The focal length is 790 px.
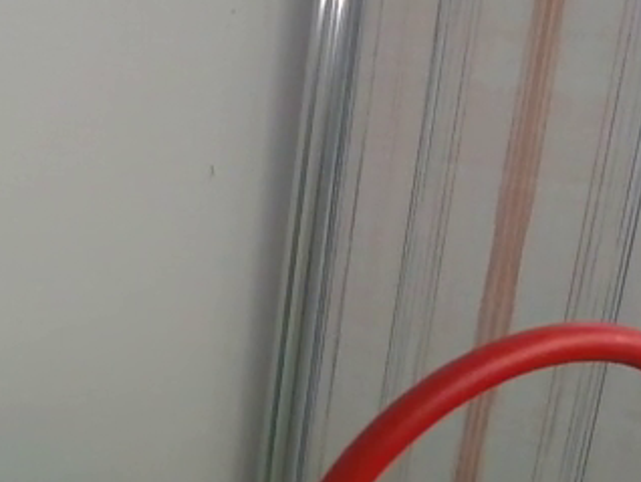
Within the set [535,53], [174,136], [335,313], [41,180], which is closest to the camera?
[41,180]

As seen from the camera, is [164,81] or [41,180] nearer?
[41,180]

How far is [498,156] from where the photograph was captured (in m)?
0.826

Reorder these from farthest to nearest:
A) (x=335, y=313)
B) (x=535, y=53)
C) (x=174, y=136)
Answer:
(x=335, y=313)
(x=174, y=136)
(x=535, y=53)

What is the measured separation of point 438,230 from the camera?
34.44 inches

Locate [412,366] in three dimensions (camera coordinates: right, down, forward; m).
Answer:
(0.104, 0.143, 0.910)

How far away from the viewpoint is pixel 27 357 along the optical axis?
2.510ft

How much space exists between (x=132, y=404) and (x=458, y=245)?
410 mm

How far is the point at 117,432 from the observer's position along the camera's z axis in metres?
0.885

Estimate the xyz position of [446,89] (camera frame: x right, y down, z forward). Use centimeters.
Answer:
(13.4, -16.2, 85.4)

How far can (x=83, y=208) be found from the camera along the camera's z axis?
0.778m

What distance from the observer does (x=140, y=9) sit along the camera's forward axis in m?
0.776

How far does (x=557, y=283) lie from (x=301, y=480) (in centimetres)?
43.8

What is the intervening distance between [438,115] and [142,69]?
0.320 meters

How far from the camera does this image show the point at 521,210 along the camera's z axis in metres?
0.816

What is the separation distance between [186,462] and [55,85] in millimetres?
511

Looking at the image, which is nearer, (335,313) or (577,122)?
(577,122)

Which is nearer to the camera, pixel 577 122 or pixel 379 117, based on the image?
pixel 577 122

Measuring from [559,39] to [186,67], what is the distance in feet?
1.252

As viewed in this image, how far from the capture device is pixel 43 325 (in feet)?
2.531

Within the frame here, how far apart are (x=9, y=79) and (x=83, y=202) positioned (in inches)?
5.75

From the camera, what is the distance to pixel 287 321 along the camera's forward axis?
992mm

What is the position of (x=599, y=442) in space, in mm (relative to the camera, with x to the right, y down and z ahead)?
(272, 197, 785)
